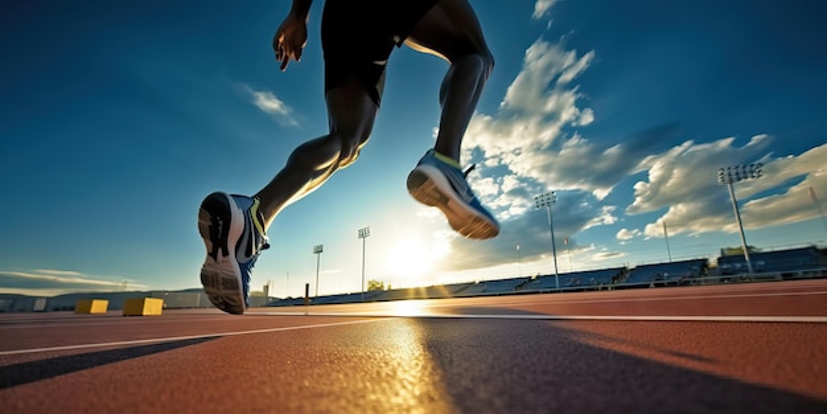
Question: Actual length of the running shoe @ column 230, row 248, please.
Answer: 27.0 centimetres

